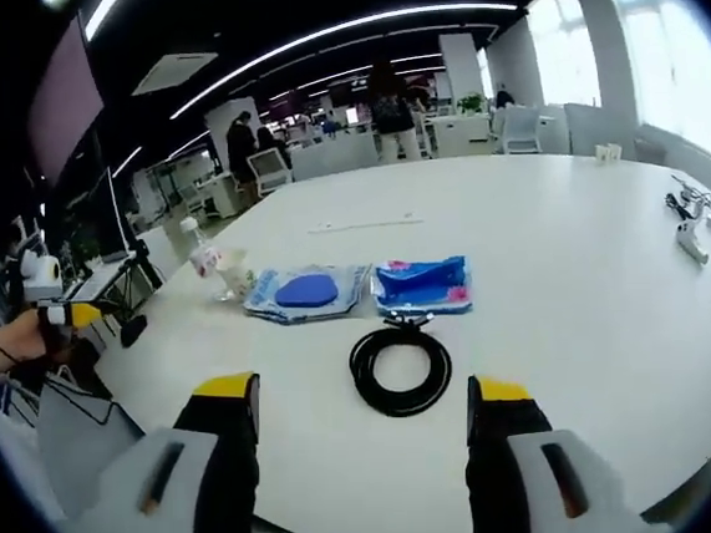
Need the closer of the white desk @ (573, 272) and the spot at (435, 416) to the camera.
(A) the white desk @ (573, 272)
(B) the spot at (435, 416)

(B)

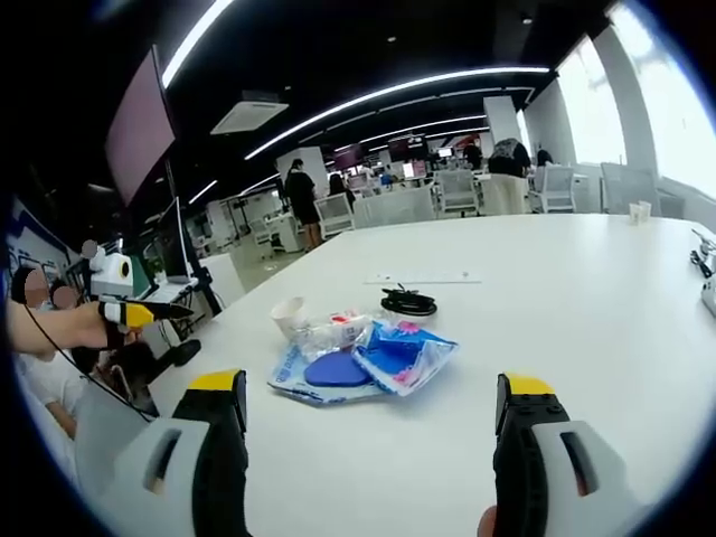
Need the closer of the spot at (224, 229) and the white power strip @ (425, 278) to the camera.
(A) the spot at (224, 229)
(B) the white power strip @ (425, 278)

(B)

